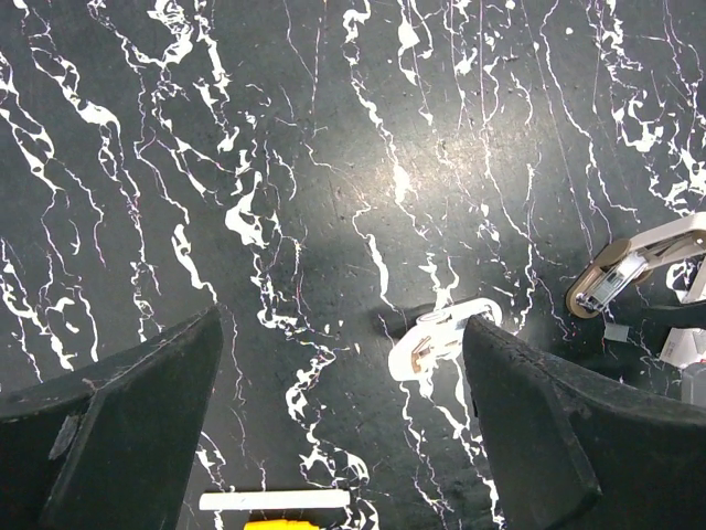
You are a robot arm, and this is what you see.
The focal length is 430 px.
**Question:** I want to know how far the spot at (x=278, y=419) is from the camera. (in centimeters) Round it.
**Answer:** 35

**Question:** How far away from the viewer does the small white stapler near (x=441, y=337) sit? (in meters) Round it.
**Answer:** 0.32

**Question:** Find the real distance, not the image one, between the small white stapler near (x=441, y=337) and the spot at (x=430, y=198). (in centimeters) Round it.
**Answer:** 11

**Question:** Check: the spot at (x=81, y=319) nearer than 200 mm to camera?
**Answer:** no

